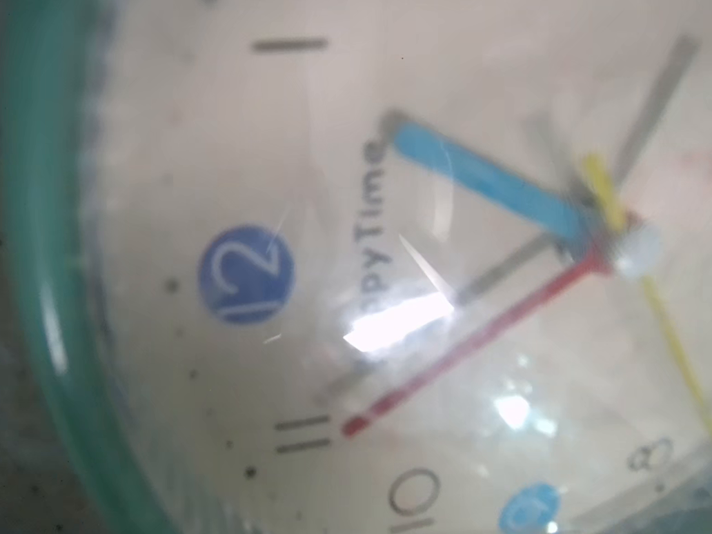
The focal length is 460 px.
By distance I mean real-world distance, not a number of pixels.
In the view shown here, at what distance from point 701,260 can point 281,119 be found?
72 millimetres

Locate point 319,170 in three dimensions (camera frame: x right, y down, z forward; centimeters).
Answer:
(-0.6, -1.2, 6.4)

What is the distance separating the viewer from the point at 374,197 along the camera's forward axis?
6.8cm

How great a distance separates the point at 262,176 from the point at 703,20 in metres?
0.061

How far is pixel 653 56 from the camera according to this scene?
0.072 m

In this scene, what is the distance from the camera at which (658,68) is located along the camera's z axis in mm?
73

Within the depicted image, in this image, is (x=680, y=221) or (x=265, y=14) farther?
(x=680, y=221)

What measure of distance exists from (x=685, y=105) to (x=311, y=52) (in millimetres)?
54

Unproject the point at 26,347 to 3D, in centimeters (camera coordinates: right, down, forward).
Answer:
(-5.4, 1.2, 6.7)

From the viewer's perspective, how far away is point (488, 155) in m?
0.070

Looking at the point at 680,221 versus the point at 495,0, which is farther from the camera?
the point at 680,221

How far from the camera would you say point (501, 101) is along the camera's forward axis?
6.8cm

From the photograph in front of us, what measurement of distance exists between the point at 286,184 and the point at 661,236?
0.060m

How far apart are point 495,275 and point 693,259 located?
0.034 m

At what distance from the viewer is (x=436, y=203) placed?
0.070m

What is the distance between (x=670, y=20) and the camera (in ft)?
0.232

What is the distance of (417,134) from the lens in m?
0.066

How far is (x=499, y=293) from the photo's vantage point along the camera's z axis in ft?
0.259

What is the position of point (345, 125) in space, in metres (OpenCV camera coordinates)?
(-0.002, -0.017, 0.063)

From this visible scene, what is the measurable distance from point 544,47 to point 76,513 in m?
0.104

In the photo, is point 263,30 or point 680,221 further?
point 680,221
